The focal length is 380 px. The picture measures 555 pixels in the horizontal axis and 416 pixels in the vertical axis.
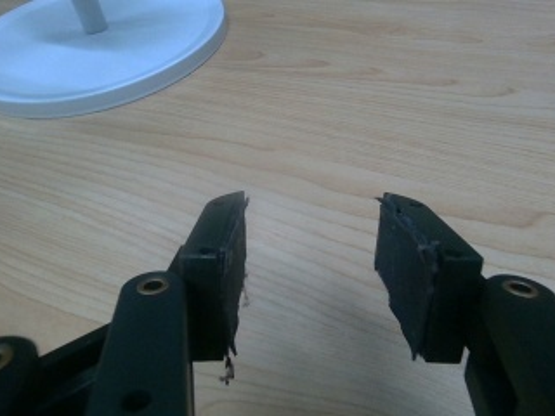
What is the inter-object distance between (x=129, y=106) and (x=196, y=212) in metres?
0.109

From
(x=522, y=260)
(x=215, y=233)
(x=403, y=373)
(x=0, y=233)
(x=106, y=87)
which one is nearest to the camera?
(x=215, y=233)

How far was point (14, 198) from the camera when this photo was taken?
0.653ft

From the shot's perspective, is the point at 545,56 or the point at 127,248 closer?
the point at 127,248

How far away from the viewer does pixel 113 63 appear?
0.263 m

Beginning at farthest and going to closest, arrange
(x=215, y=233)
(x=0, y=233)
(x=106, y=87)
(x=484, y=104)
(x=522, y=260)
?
(x=106, y=87), (x=484, y=104), (x=0, y=233), (x=522, y=260), (x=215, y=233)

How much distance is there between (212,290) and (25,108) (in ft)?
0.780

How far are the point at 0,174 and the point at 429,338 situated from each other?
237mm

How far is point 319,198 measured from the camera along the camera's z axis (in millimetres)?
184

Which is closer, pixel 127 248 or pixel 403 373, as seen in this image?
pixel 403 373

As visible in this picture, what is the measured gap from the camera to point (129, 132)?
22.7 centimetres

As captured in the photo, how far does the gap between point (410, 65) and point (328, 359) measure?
0.670 feet

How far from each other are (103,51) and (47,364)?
0.274 m

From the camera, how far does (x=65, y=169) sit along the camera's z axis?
21.1cm

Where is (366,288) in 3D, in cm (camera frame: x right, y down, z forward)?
(3.6, 3.3, 15.2)

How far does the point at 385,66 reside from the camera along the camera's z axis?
254 mm

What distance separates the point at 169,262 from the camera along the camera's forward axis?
16.5cm

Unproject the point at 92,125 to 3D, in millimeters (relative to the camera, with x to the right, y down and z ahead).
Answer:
(-116, -52, 235)

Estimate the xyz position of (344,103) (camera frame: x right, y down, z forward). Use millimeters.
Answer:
(41, -64, 232)

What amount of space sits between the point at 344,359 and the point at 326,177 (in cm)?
9.1

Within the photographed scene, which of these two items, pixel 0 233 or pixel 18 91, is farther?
pixel 18 91

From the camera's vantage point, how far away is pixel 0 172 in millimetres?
213

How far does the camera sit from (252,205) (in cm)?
18.4
